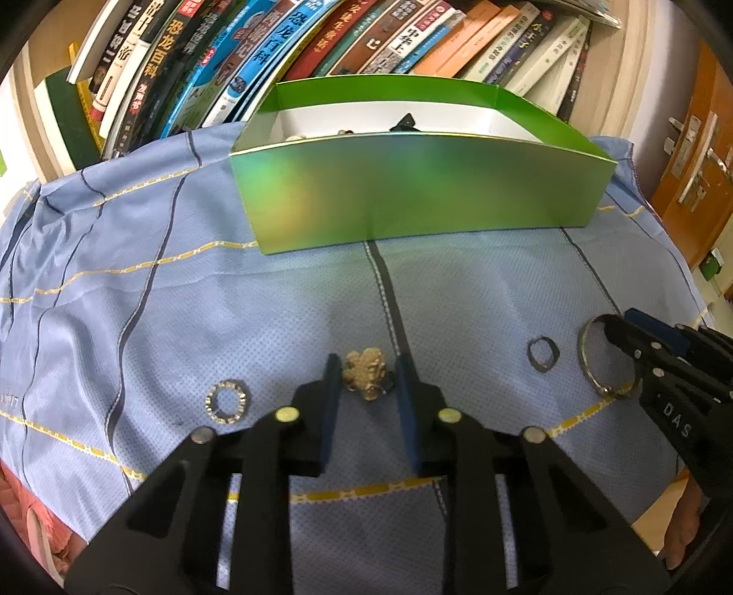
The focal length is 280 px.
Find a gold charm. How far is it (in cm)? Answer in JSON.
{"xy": [365, 370], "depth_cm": 12.1}
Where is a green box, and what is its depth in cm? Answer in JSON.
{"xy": [324, 189], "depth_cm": 14.2}
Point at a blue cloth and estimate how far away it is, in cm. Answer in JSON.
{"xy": [141, 294], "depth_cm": 15.6}
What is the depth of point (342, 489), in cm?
9.7
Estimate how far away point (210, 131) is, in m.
0.248
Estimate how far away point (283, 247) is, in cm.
17.0
